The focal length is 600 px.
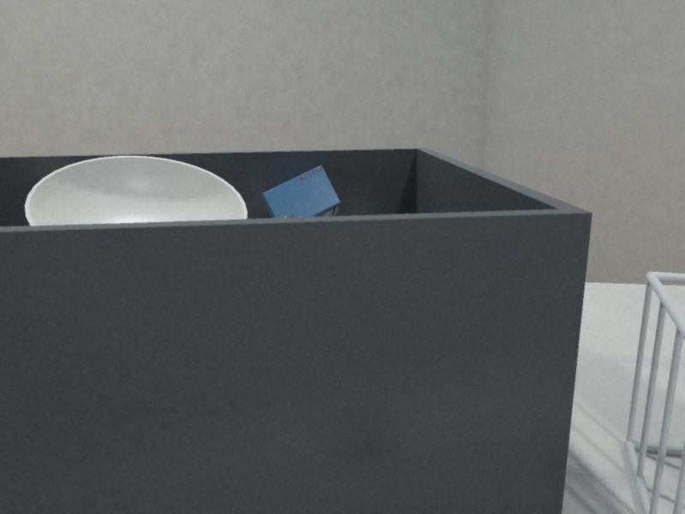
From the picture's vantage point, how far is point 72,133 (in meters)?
2.427

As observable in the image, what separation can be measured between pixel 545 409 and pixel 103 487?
267 millimetres

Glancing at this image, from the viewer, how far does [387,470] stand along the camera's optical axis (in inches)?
14.41

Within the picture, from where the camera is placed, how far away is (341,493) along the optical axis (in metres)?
0.367

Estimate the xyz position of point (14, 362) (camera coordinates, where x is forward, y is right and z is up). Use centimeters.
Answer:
(32.4, -17.7, -5.7)

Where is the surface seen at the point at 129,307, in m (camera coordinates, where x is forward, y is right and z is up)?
(0.323, -0.114, -0.027)

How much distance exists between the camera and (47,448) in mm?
340

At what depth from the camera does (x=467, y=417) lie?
14.25 inches

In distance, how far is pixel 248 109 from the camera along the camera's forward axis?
9.024 ft

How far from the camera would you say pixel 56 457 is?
342 mm

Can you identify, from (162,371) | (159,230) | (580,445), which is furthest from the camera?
(580,445)

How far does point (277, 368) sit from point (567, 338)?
17.0 centimetres

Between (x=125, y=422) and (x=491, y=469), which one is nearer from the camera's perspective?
(x=125, y=422)

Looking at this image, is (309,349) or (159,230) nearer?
(159,230)

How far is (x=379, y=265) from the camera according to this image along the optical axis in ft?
1.085

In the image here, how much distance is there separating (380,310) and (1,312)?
20.2 cm

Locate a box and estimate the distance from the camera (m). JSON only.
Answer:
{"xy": [303, 196], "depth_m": 0.584}

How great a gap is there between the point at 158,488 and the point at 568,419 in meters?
0.250
